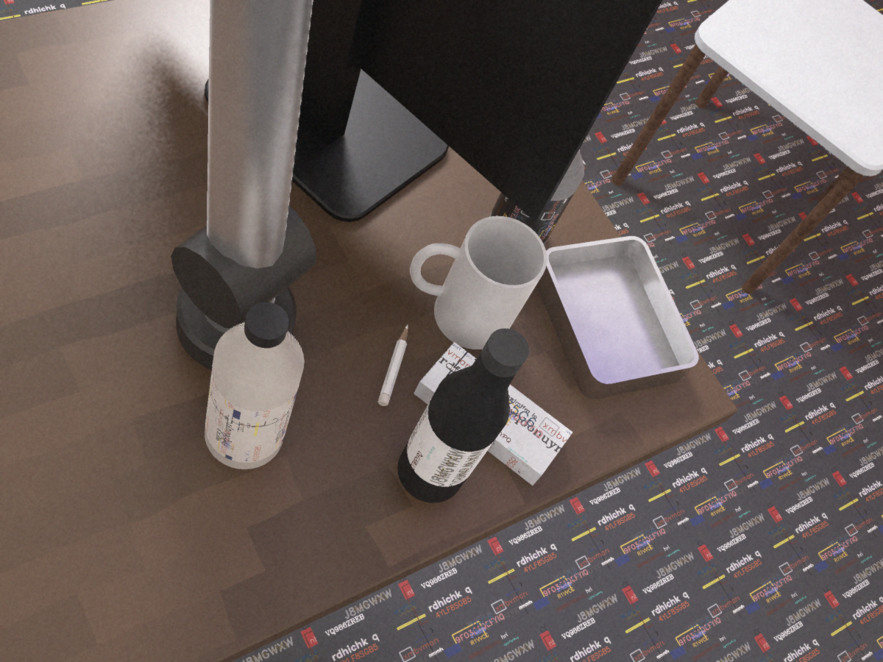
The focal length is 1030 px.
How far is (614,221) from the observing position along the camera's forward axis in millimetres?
2301

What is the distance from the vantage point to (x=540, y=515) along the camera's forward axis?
190.4 centimetres

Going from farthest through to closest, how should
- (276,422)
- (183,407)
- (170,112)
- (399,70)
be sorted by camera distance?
(170,112) → (399,70) → (183,407) → (276,422)

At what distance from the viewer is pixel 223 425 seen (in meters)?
0.808

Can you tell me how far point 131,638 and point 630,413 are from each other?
49.1 cm

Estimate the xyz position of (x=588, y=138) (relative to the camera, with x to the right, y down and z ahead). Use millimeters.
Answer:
(342, -448, 2406)

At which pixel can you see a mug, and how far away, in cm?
(475, 294), 91.0 cm

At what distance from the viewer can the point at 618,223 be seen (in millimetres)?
2300

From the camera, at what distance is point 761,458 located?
208.6 centimetres

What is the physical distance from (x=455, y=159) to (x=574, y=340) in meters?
0.247

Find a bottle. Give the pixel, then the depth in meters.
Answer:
(462, 420), 0.770 meters

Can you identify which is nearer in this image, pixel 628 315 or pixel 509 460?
pixel 509 460

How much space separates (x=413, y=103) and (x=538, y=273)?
205 mm

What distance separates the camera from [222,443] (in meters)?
0.835

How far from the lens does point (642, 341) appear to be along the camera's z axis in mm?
1033

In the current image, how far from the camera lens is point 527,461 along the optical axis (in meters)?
0.909

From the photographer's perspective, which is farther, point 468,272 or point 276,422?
point 468,272

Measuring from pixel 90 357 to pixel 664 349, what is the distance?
0.546m

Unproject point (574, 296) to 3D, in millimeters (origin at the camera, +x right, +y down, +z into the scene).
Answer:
(134, -34, 1040)
